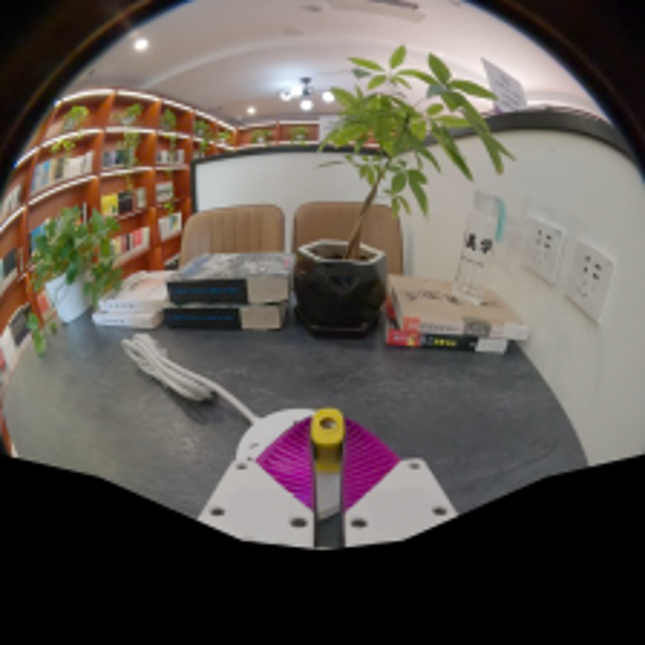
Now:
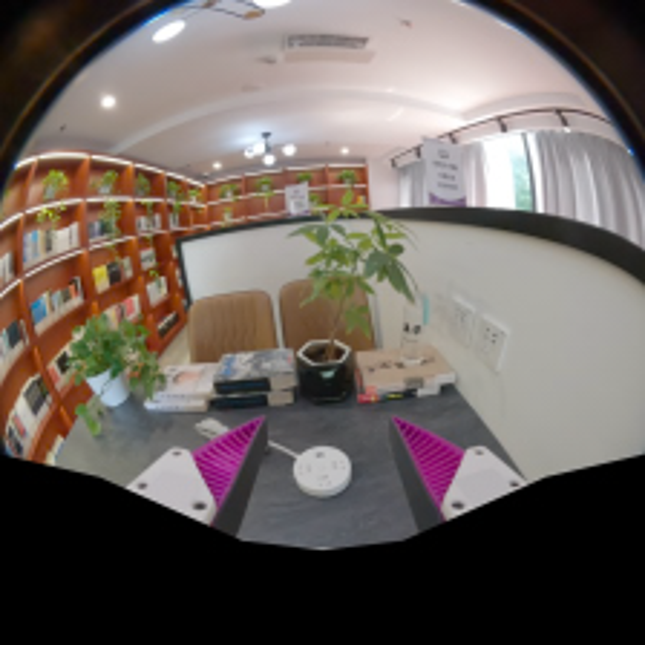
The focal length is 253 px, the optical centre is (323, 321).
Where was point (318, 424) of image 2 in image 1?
[312, 368]
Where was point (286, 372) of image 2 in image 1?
[276, 275]
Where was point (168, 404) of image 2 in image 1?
[114, 316]
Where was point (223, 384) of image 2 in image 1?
[179, 285]
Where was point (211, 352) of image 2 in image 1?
hidden
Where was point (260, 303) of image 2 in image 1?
[270, 219]
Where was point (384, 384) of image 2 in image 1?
[433, 319]
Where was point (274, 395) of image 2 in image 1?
[252, 312]
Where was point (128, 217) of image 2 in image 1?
[147, 148]
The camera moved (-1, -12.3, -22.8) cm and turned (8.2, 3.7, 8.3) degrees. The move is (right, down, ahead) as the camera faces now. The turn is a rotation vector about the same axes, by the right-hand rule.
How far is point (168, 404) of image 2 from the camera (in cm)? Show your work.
Match in image 1: (114, 316)
Lens distortion: too large to triangulate
Depth ~ 56.6 cm
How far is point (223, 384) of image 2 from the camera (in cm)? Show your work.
Match in image 1: (179, 285)
Lens distortion: too large to triangulate
Depth ~ 55.9 cm
